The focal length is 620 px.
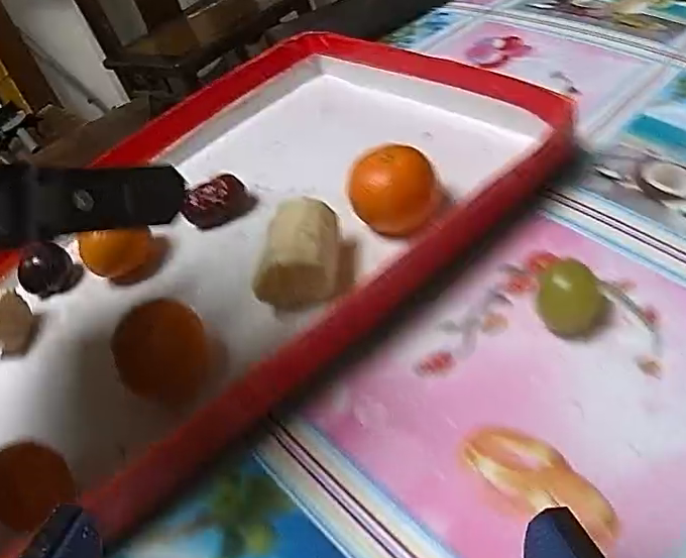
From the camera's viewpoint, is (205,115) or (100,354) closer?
(100,354)

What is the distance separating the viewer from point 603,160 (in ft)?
0.865

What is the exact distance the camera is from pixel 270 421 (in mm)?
211

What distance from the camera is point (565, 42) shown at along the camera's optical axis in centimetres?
35.2

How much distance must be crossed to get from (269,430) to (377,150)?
11.8 cm

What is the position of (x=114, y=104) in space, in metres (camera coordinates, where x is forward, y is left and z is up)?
(2.028, 0.792, 0.631)

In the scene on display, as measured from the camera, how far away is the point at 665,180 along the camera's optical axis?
0.244 metres

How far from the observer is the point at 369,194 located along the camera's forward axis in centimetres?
24.4

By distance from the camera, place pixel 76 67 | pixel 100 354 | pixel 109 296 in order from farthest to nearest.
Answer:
1. pixel 76 67
2. pixel 109 296
3. pixel 100 354

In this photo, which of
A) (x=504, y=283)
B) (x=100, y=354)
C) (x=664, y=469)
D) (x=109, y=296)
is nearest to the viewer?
(x=664, y=469)

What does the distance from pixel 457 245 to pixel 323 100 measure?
17.5 cm

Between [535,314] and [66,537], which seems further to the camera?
[535,314]

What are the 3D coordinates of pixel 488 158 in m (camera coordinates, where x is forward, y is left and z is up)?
(0.281, -0.068, 0.057)

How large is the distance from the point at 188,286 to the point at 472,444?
0.483ft

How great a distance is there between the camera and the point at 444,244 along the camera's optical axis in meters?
0.221

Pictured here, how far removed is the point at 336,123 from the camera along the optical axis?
1.106 ft

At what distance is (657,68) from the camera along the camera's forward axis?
1.009 ft

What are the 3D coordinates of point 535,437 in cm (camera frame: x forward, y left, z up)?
(18.0, -6.0, -4.7)

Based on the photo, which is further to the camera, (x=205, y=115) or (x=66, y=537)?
(x=205, y=115)

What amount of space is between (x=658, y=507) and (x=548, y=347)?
0.223 feet

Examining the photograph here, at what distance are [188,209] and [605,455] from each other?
213mm

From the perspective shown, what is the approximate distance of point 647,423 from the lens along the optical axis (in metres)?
0.172

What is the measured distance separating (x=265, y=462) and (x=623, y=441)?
0.116 metres
